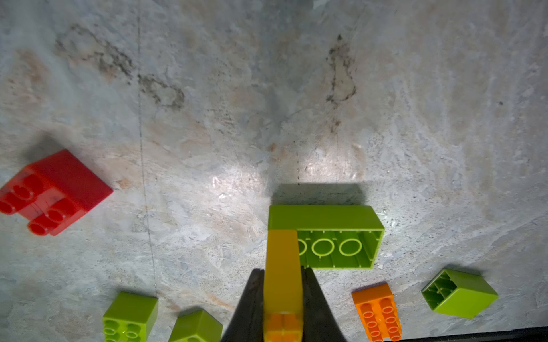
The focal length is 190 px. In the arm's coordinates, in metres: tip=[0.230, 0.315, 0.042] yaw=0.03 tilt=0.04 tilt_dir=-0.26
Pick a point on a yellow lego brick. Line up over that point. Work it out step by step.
Yellow lego brick: pixel (282, 296)
Spot straight below the gripper: (277, 218)
Gap right in the image ≈ 0.000 m
Gap up in the image ≈ 0.017 m (as if seen from straight overhead; perspective puts the point's pixel below the landing spot)
Image right, in the arm's axes = (cos(yaw), sin(yaw)) = (cos(0.03), sin(0.03)) = (1.000, 0.030)
Image up, in the arm's axes = (-sin(yaw), cos(yaw)) = (-0.030, 1.000)
Move = gap right · image right + gap up · image up = 0.000 · (1.000, 0.030) + 0.017 · (-0.030, 1.000) = (-0.001, 0.017) m
Target = tip + move = (0.230, 0.315) + (-0.001, 0.017) = (0.229, 0.332) m
Distance to move = √((-0.001)² + 0.017²) = 0.017 m
Lined up before moving (within 0.02 m)? 0.017 < 0.02, so yes
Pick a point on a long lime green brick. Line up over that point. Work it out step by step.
Long lime green brick: pixel (339, 232)
Spot straight below the gripper: (277, 218)
Gap right in the image ≈ 0.035 m
Gap up in the image ≈ 0.007 m (as if seen from straight overhead; perspective puts the point's pixel below the landing spot)
Image right, in the arm's axes = (cos(yaw), sin(yaw)) = (cos(0.03), sin(0.03)) = (1.000, 0.030)
Image up, in the arm's axes = (-sin(yaw), cos(yaw)) = (-0.030, 1.000)
Move = gap right · image right + gap up · image up = 0.035 · (1.000, 0.030) + 0.007 · (-0.030, 1.000) = (0.035, 0.008) m
Target = tip + move = (0.230, 0.315) + (0.035, 0.008) = (0.265, 0.323) m
Distance to move = √(0.035² + 0.008²) = 0.036 m
Lined up before moving (within 0.02 m)? 0.036 ≥ 0.02, so no
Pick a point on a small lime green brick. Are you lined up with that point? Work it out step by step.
Small lime green brick: pixel (197, 327)
Spot straight below the gripper: (277, 218)
Gap right in the image ≈ -0.070 m
Gap up in the image ≈ -0.102 m
Image right, in the arm's axes = (cos(yaw), sin(yaw)) = (cos(0.03), sin(0.03)) = (1.000, 0.030)
Image up, in the arm's axes = (-sin(yaw), cos(yaw)) = (-0.030, 1.000)
Move = gap right · image right + gap up · image up = -0.070 · (1.000, 0.030) + (-0.102) · (-0.030, 1.000) = (-0.067, -0.104) m
Target = tip + move = (0.230, 0.315) + (-0.067, -0.104) = (0.163, 0.211) m
Distance to move = √((-0.067)² + (-0.104)²) = 0.124 m
Lined up (within 0.02 m)? 0.124 ≥ 0.02, so no
